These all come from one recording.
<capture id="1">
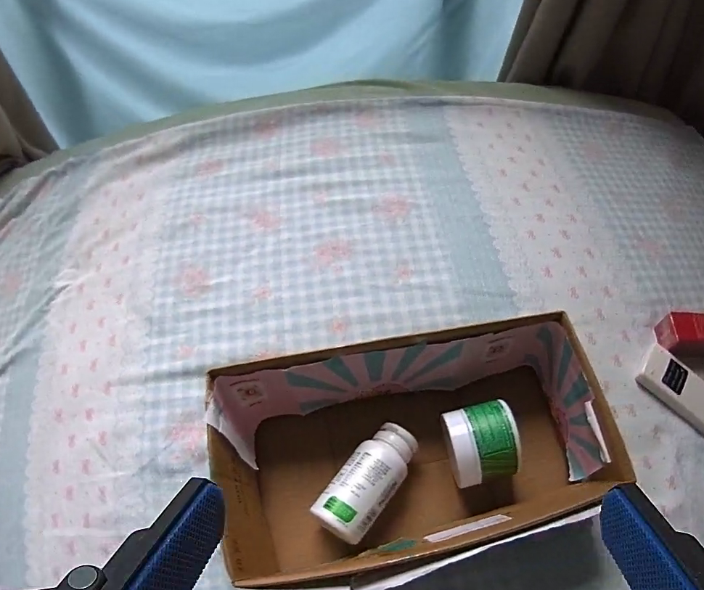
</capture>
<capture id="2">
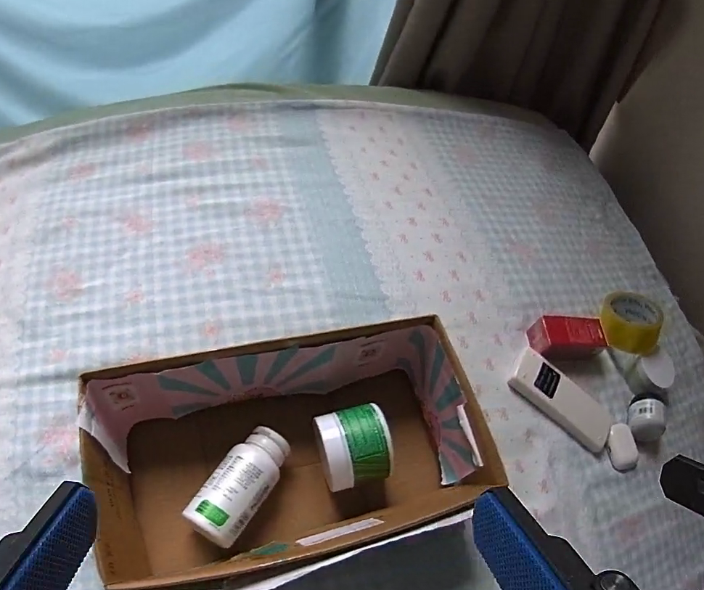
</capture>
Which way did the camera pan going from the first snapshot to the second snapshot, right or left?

right

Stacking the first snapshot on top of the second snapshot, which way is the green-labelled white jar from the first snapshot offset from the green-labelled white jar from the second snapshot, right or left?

right

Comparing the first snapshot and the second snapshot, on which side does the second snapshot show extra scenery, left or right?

right

